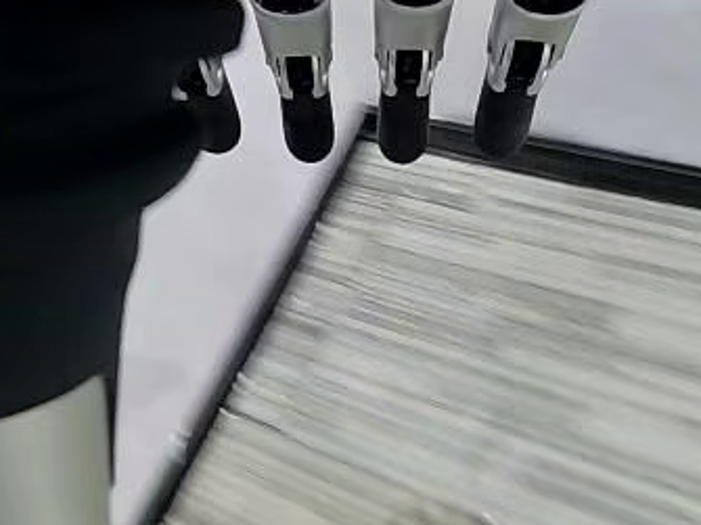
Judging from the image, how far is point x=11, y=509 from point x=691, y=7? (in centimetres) My estimate is 64.1cm.
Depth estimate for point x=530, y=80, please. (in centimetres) 15.7cm from the camera.
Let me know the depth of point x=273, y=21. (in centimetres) Its depth is about 14.0cm.
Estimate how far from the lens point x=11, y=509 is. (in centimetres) It's about 6.8cm away.
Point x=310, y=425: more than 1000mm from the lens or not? no
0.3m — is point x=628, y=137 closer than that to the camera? no
